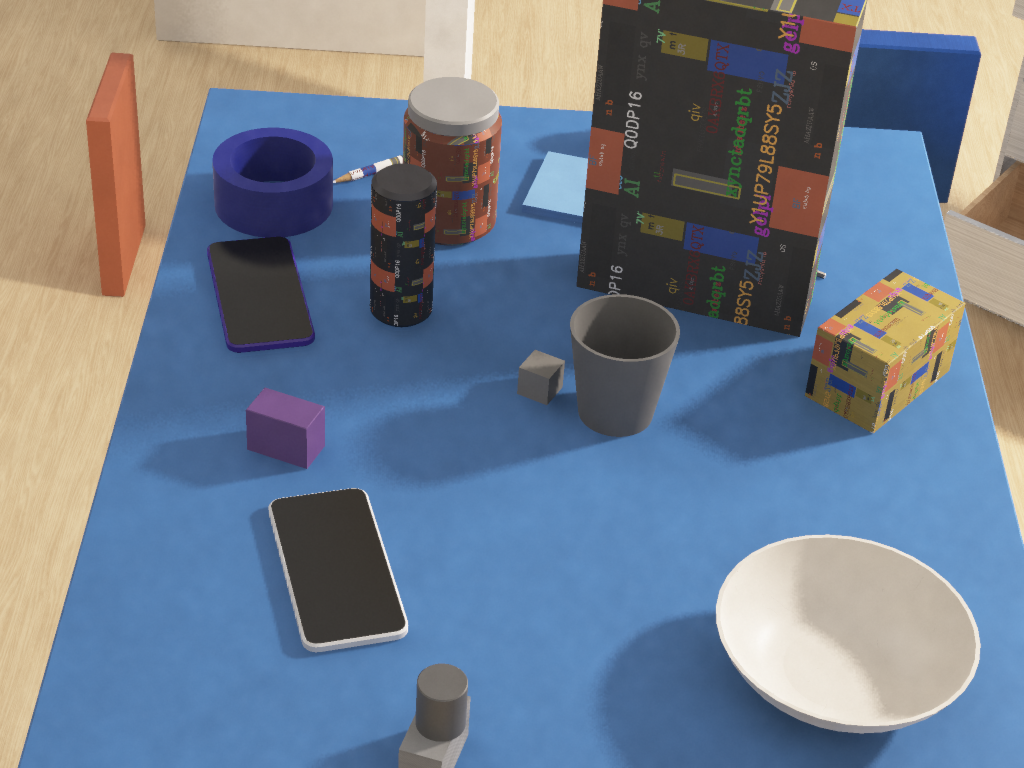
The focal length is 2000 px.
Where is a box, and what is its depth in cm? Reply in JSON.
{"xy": [884, 350], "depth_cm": 157.8}
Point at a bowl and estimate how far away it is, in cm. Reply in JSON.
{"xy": [847, 633], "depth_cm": 142.9}
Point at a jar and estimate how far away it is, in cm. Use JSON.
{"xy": [456, 153], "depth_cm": 171.4}
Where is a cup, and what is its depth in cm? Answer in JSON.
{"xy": [619, 382], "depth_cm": 154.3}
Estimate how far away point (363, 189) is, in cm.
184.4
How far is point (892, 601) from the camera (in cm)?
143.4
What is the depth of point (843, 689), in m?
1.39
